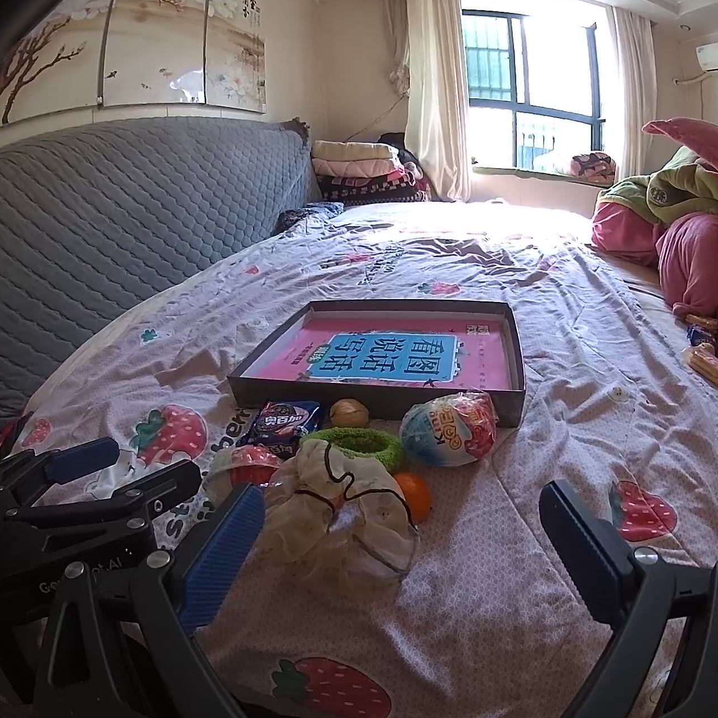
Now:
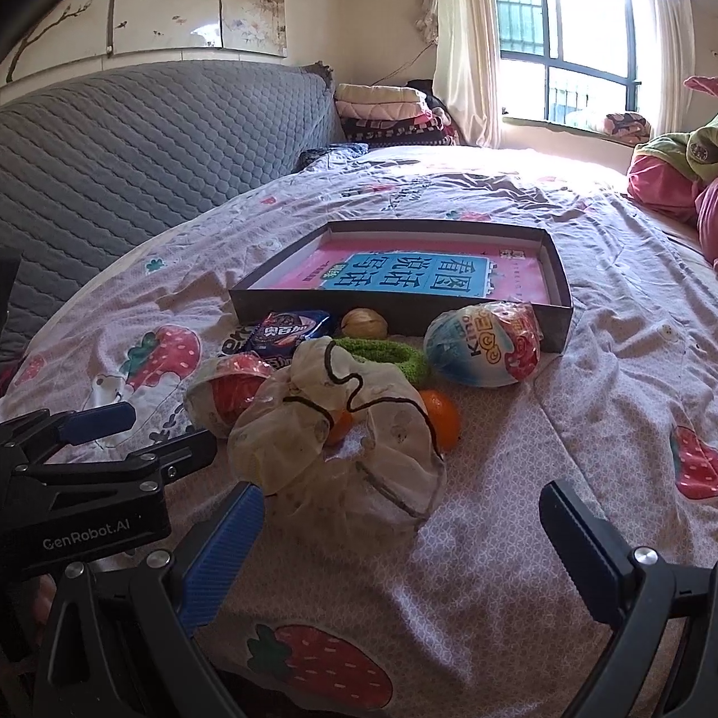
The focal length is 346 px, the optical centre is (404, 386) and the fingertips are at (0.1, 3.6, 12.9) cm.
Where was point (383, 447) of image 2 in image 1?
[372, 523]
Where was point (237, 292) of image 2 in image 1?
[235, 378]
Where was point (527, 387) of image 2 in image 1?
[486, 462]
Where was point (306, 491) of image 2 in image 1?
[316, 558]
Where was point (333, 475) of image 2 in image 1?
[335, 544]
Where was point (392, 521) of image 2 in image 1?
[382, 576]
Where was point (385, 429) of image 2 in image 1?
[372, 509]
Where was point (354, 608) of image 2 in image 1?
[357, 641]
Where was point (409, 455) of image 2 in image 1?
[391, 528]
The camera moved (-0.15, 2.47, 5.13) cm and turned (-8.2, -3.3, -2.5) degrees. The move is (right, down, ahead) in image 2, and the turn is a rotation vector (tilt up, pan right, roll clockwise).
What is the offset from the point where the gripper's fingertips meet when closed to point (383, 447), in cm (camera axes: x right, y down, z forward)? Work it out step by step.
In image 1: (372, 523)
Lens distortion: too large to triangulate
Depth ≈ 13.9 cm
Right of the camera = (x - centre x) × depth / focal length = (383 - 404) × 13.9 / 346 = -0.8 cm
Down from the camera = (y - centre y) × depth / focal length = (447 - 386) × 13.9 / 346 = 2.5 cm
From the fingertips = (right, down, depth) - fingertips = (-0.8, 2.5, 13.9) - (0.1, 3.6, 12.9) = (-0.9, -1.1, 1.0) cm
Between the fingers? maybe
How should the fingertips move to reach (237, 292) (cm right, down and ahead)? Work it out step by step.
In image 1: (235, 378)
Lens distortion: too large to triangulate
Depth ≈ 29.3 cm
Right of the camera ≈ -15.9 cm
Down from the camera ≈ -9.0 cm
From the fingertips = (right, down, depth) - fingertips = (-15.9, -9.0, 29.3) - (0.1, 3.6, 12.9) = (-16.0, -12.6, 16.4) cm
Between the fingers? no
